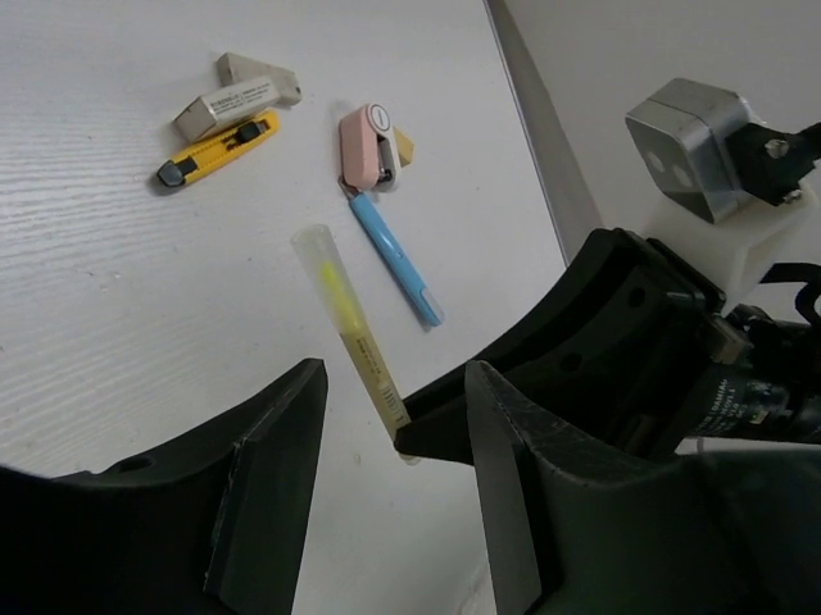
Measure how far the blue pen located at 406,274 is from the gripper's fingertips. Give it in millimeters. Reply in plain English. Straight-line range from the fingertips to the blue pen located at 406,274: 249 mm.
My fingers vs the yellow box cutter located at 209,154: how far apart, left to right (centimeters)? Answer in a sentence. The horizontal offset in the image from the tool tip to the yellow box cutter located at 209,154 is 10.9 cm left.
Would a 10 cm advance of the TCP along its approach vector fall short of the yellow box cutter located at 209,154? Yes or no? Yes
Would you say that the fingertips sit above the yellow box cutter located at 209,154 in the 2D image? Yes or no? No.
